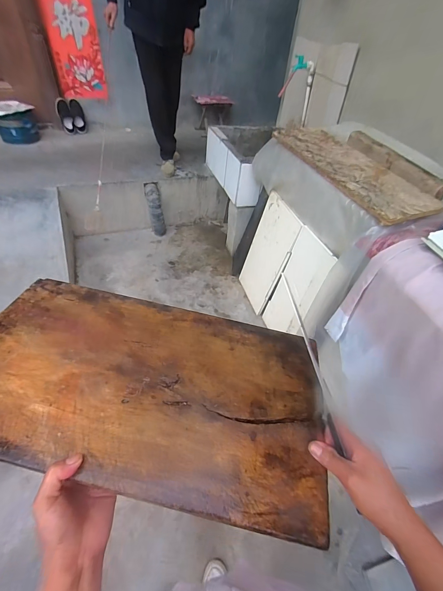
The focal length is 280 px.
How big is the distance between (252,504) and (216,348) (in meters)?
0.201

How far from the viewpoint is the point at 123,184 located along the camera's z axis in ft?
6.210

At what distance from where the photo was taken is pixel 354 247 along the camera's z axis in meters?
0.972

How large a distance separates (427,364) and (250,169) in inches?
50.60

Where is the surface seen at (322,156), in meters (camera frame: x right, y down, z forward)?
(0.413, -0.572, 1.160)

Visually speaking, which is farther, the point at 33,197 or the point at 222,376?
the point at 33,197

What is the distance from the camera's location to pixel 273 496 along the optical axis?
0.316 m

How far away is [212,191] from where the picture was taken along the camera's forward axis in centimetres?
216.7

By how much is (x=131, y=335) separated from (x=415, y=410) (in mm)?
821

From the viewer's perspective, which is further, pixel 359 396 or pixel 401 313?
pixel 359 396

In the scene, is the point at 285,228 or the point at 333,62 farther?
the point at 333,62

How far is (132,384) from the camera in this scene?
0.387m

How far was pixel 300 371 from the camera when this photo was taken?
1.407 ft

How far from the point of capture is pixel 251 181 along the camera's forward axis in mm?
1654

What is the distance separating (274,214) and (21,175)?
5.754ft

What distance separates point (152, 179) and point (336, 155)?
127.2 centimetres

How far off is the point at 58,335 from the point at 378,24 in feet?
5.823

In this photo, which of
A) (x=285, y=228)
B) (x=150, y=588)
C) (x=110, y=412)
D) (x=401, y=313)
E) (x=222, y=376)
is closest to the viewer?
(x=110, y=412)

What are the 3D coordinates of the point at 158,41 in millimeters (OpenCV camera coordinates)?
(-367, -1487, 1653)

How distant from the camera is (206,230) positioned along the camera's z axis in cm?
223.9

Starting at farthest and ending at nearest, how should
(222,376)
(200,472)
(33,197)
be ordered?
1. (33,197)
2. (222,376)
3. (200,472)

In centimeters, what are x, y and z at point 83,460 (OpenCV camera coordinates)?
(-15.6, 18.6, 31.9)

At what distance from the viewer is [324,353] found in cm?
124.5
